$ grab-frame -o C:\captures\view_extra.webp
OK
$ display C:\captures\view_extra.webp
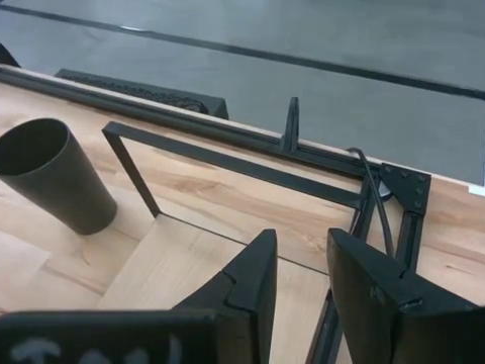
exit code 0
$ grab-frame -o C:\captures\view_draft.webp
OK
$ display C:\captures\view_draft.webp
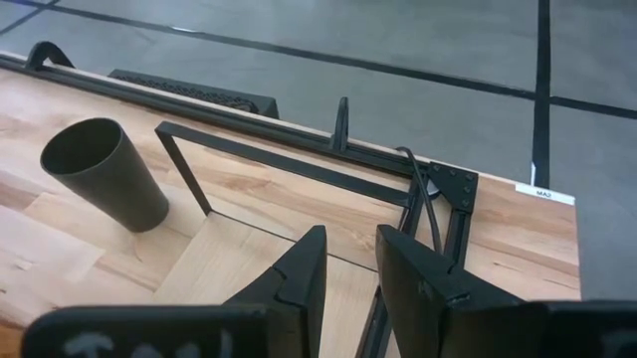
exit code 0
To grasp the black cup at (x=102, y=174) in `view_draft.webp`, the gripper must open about 0.075 m.
